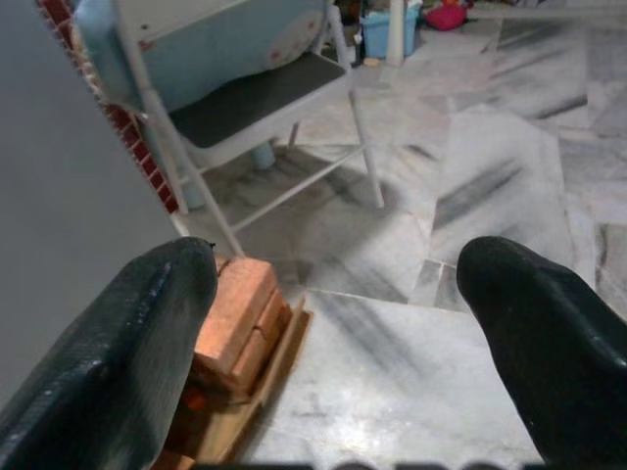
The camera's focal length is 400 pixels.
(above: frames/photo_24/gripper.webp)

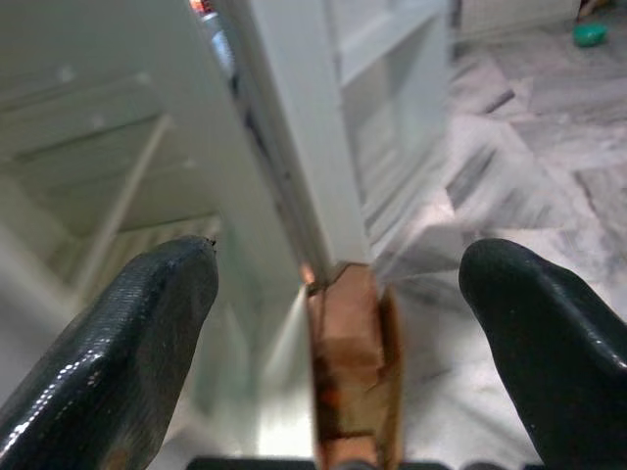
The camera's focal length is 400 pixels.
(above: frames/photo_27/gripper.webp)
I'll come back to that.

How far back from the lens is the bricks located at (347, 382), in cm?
about 85.9 cm
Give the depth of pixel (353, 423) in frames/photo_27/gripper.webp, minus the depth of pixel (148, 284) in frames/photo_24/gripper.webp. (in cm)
74.6 cm
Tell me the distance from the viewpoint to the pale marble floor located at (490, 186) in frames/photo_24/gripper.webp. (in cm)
about 108.7 cm
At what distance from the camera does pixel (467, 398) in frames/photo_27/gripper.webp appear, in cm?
about 81.1 cm
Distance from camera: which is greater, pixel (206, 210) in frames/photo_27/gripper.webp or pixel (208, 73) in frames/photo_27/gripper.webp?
pixel (206, 210) in frames/photo_27/gripper.webp
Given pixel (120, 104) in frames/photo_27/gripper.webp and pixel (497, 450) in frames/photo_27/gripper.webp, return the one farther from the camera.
pixel (497, 450) in frames/photo_27/gripper.webp
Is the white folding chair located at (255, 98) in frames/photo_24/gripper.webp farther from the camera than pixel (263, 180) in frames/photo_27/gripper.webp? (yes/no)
yes
